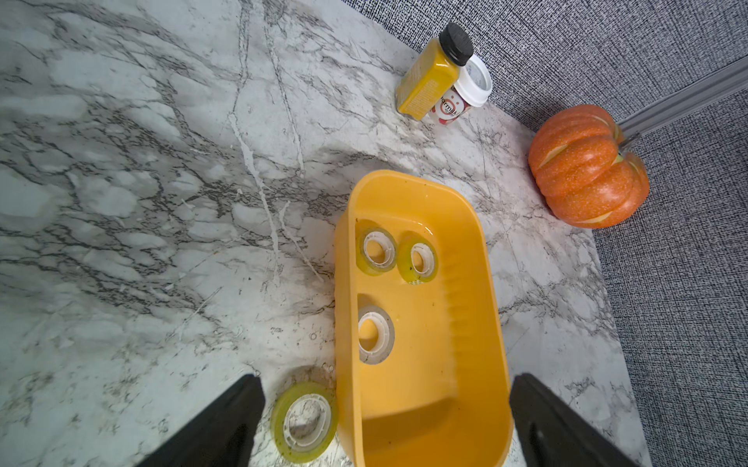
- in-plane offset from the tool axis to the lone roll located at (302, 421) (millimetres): 62 left, 123 down
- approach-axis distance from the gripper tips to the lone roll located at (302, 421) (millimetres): 59
